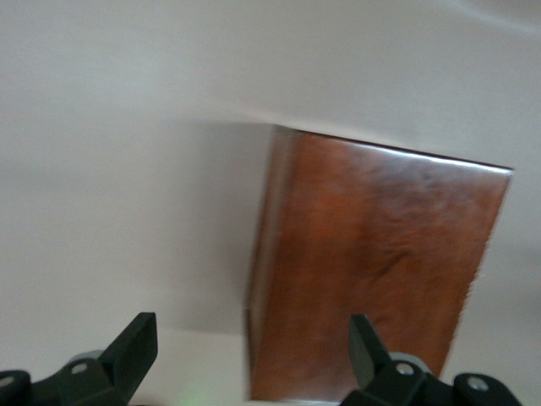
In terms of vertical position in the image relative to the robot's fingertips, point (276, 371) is further down.
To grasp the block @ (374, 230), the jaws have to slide right.
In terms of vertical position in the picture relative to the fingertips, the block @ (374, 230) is further up.
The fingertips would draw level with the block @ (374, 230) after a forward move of 21.1 centimetres.
